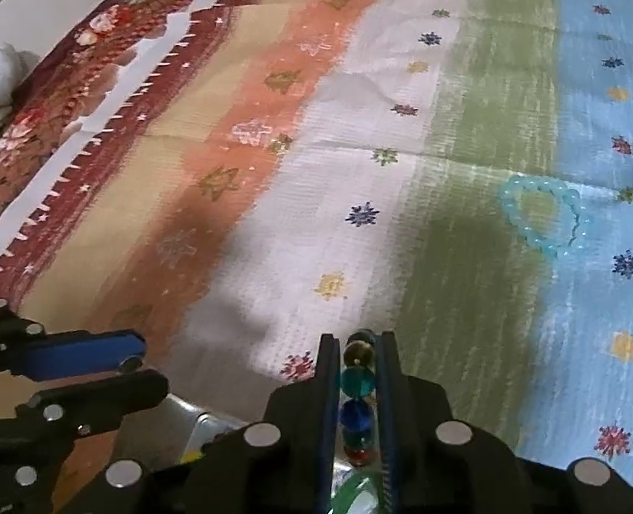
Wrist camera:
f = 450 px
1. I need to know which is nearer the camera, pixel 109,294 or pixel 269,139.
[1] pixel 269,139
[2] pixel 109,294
[2]
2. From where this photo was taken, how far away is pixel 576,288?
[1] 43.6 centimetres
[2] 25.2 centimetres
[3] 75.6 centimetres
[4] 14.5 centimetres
[2]
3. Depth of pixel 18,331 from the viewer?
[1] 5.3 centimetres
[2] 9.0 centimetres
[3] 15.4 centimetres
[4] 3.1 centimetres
[3]
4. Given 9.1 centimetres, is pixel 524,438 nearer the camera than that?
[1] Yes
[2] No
[2]
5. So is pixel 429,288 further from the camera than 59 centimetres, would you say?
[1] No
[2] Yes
[1]
